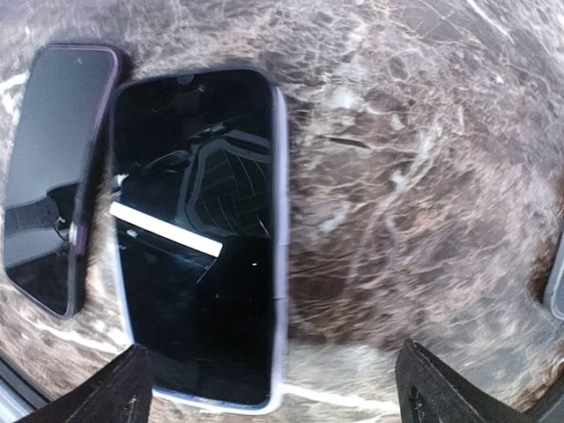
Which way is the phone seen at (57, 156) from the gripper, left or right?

left

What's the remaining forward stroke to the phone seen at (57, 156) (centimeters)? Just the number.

6.1

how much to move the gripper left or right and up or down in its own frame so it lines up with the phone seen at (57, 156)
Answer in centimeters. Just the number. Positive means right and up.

(-10.9, 5.9)

